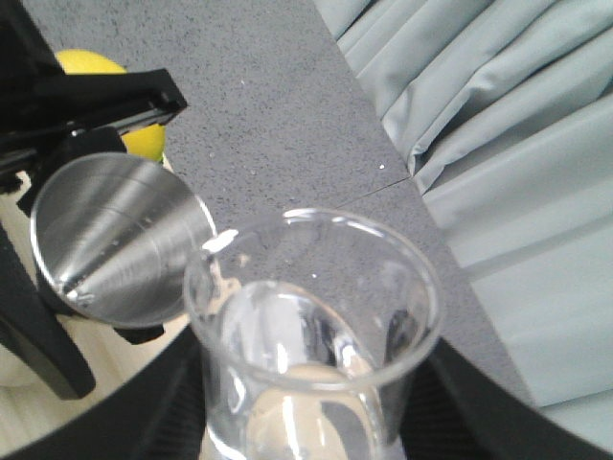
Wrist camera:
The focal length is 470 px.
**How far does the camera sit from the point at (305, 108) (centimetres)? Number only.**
51.2

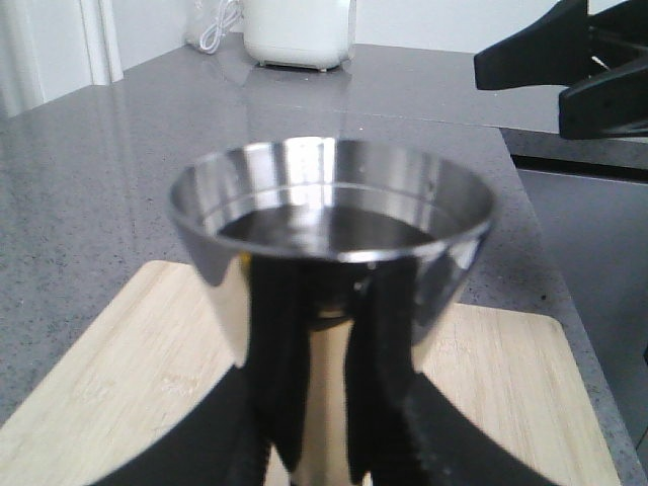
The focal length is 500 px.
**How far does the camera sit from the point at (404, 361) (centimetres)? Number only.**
6.5

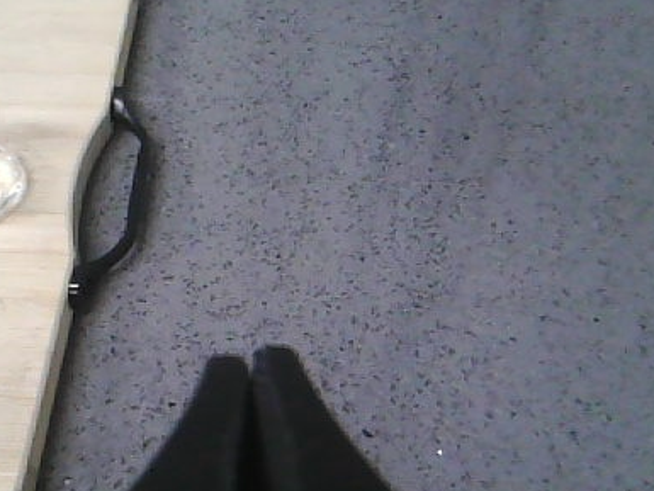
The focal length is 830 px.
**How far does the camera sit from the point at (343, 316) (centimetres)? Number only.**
33.3

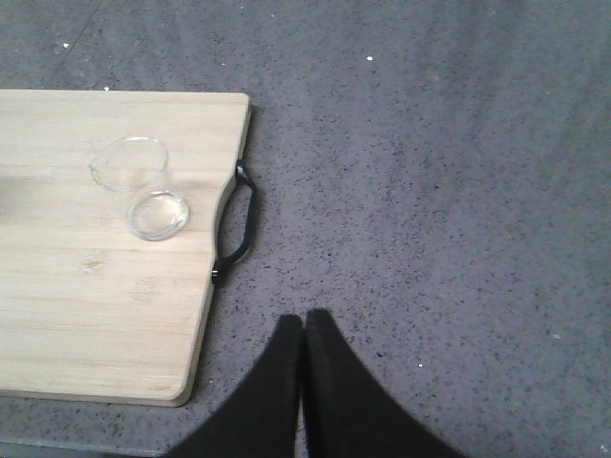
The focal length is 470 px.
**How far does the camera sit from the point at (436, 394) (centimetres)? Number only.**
28.4

